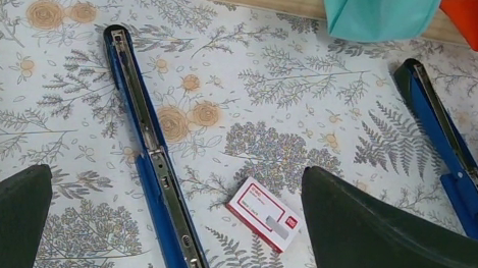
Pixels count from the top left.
Input: How long is the box at (255, 205) in actual size? Round it.
Output: Maybe 7 centimetres.
